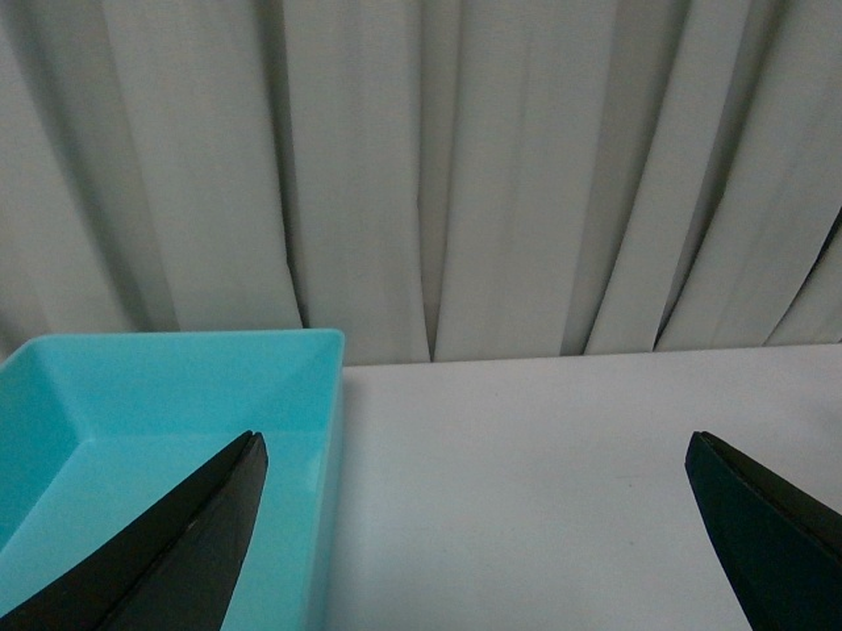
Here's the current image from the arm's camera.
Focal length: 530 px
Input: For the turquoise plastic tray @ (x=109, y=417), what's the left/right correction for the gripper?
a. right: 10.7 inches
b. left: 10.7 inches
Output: b
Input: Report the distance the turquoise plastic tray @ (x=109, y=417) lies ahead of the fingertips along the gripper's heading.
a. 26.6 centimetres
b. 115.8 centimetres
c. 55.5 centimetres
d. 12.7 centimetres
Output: a
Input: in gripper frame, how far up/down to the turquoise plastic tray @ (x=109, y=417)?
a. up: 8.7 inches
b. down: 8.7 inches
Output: b
